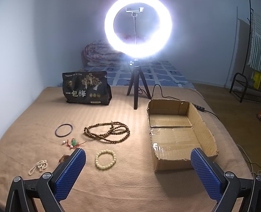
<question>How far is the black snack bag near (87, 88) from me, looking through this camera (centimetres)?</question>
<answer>About 53.0cm</answer>
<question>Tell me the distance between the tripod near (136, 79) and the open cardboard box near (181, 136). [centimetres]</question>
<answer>About 28.7cm</answer>
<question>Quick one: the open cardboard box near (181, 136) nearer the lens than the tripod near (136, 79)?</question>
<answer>Yes</answer>
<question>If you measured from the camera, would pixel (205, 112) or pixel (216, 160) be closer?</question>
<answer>Pixel (216, 160)</answer>
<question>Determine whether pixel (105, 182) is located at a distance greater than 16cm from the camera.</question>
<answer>Yes</answer>
